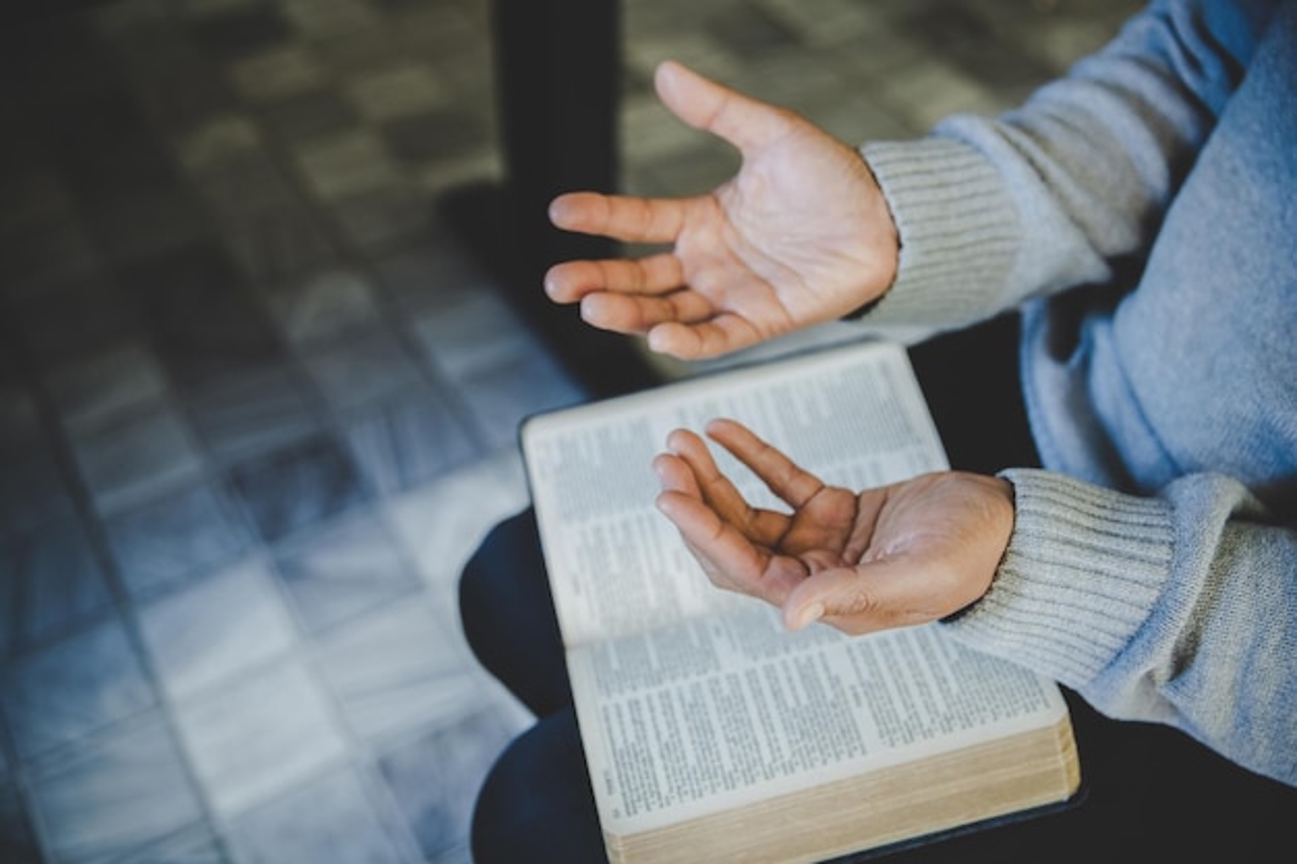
**Question:** What gripper opening do I need for the ribbed cuff @ (x=1072, y=577)?
**Answer:** 6.5 cm

**Question:** What's the distance between the book page @ (x=780, y=709) and the ribbed cuff @ (x=1072, y=577)?
**Answer:** 10.5 cm

